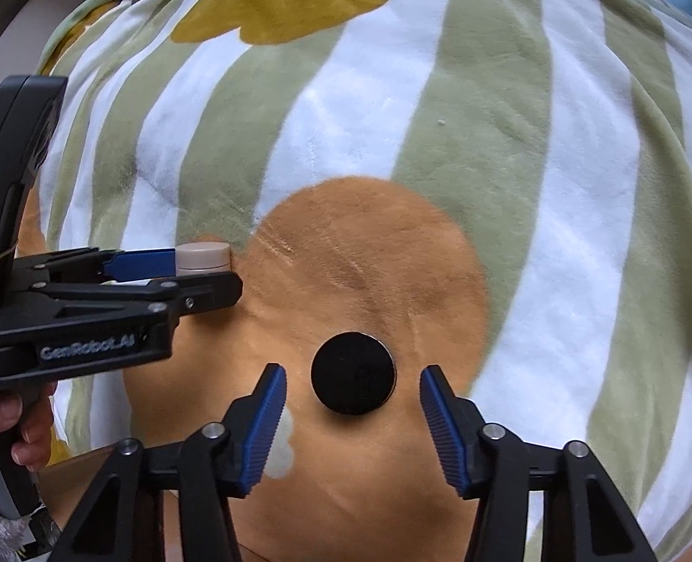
### Which one is less deep in the scene, point (306, 84) or point (260, 433)?
point (260, 433)

### Report the depth value at point (248, 145). Answer in mm.
151

### Say how far point (260, 433) is from point (402, 503). Answer in mm.
86

### is point (189, 70) closer than 340mm to the camera
Yep.

### Let me check the distance from point (306, 84) to point (248, 145). Answer in mm.
48

### Camera distance of point (339, 313), in mm?
140

### Measure point (339, 313) to point (189, 70), straight line. Answer in mm.
219

